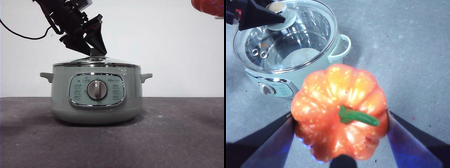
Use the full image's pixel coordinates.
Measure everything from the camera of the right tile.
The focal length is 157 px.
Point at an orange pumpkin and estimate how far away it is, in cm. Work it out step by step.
Pixel: (331, 87)
Edge pixels: (292, 115), (386, 109)
Apparent size = sqrt((386 - 292)**2 + (115 - 109)**2) = 94 px
Real size ~ 6.4 cm
Distance from the camera = focal length * real size / apparent size = 157 * 6.4 / 94 = 10.7 cm
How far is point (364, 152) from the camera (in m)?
0.070
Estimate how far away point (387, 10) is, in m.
0.593
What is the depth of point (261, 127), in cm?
39.8
